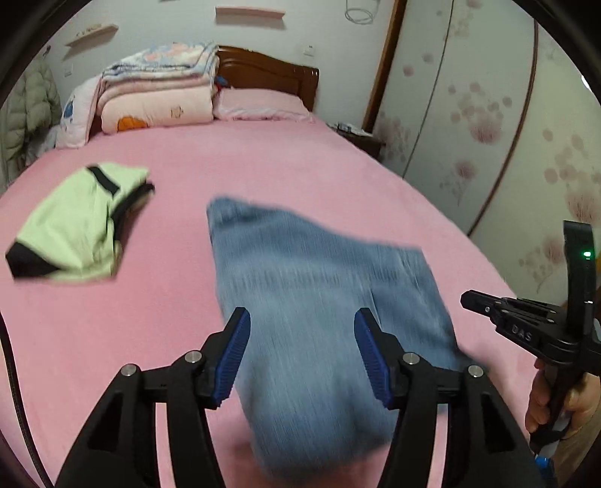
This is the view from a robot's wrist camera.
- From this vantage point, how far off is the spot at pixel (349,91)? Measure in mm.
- 1586 millimeters.
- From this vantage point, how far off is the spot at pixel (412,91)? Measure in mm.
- 1259 millimeters.
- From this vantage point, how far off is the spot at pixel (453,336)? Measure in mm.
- 241 millimeters.
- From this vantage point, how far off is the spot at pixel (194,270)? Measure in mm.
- 284 millimeters.
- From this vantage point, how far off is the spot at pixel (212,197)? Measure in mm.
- 437 millimeters.
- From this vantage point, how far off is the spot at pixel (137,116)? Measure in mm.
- 756 millimeters.
